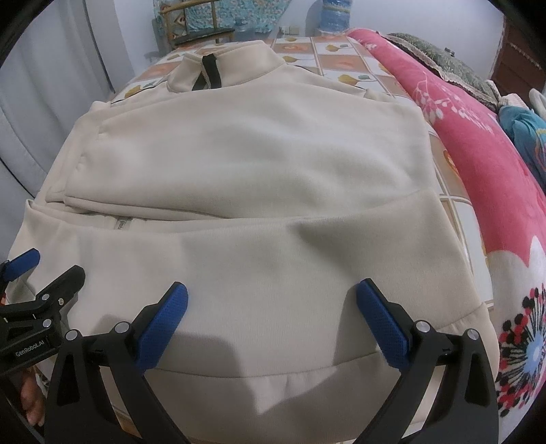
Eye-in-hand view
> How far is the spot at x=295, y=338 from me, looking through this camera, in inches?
About 4.0 in from the camera.
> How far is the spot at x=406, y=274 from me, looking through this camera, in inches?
About 4.1 in from the camera.
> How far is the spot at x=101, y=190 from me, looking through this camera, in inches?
About 5.2 in from the camera.
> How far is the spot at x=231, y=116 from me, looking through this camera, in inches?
About 6.7 in from the camera.
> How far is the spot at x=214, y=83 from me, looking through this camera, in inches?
About 8.4 in from the camera.
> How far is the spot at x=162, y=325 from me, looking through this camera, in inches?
About 3.0 in from the camera.
